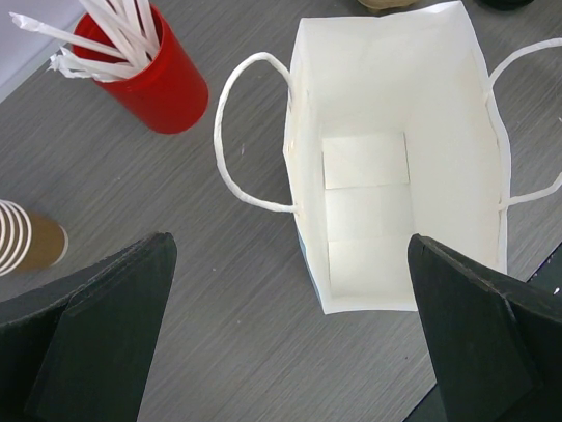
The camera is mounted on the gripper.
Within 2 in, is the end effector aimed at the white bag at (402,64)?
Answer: no
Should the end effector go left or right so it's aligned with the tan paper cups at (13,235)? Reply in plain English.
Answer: For alignment with the tan paper cups at (13,235), the direction of travel is left.
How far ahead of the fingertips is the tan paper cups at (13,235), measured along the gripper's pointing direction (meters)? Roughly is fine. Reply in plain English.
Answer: Only counting the approach direction, the tan paper cups at (13,235) is forward of the fingertip plane by 0.16 m.
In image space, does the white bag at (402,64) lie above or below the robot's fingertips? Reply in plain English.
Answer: The white bag at (402,64) appears above the robot's fingertips in the image.
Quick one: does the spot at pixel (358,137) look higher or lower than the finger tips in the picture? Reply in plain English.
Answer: The spot at pixel (358,137) is higher in the picture.
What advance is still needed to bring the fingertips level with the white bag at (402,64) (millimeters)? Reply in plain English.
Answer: Counting only the direction the gripper points, the white bag at (402,64) is ahead of the jaw tips by 222 mm.
